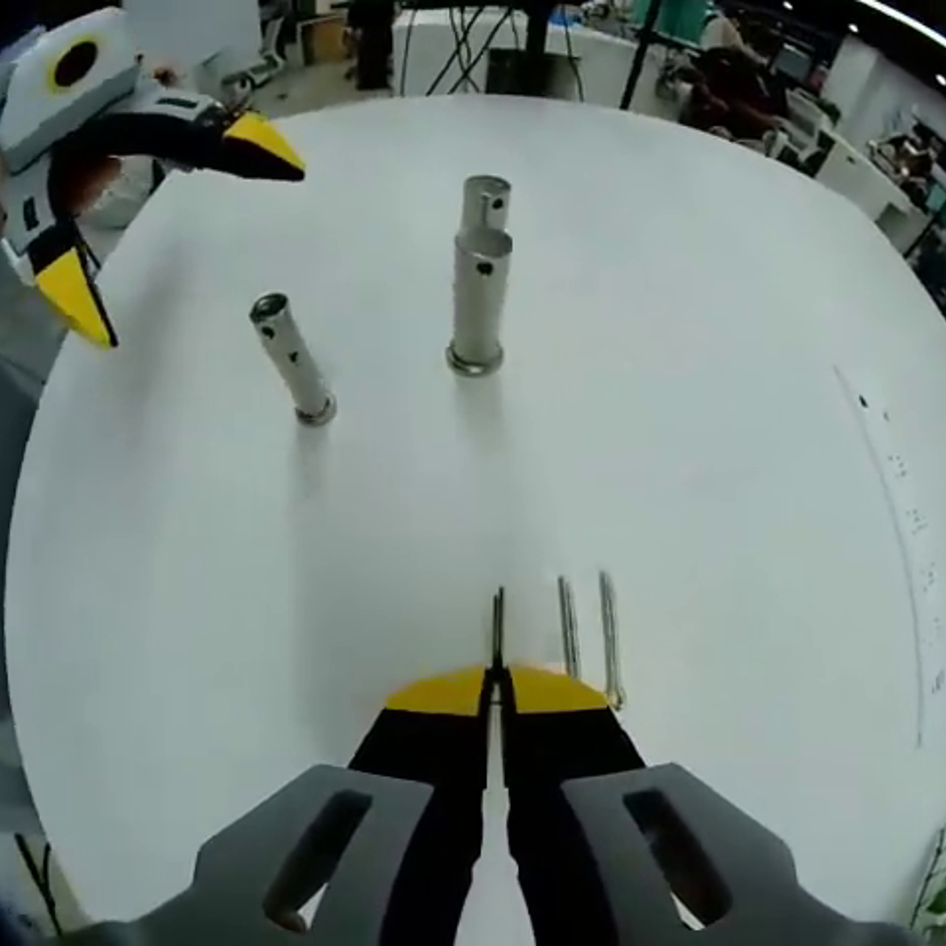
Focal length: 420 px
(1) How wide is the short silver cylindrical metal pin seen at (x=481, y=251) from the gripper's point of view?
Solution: 0.018 m
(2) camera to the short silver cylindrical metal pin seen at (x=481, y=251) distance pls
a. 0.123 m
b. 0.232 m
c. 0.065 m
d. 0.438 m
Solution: a
